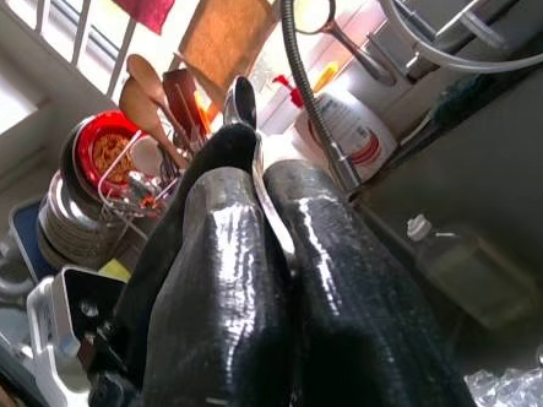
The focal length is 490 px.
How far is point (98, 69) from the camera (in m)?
1.028
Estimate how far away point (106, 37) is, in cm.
99.7
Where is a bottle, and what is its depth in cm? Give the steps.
Pixel: (472, 272)
Edge pixels: (408, 221), (524, 314)
Size in pixels = sqrt((524 - 408)^2 + (314 - 221)^2) = 149 px
Physical size: about 16.0 cm
Distance = focal length * physical size / size in pixels = 490 * 16.0 / 149 = 52.6 cm
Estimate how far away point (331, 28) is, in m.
0.624
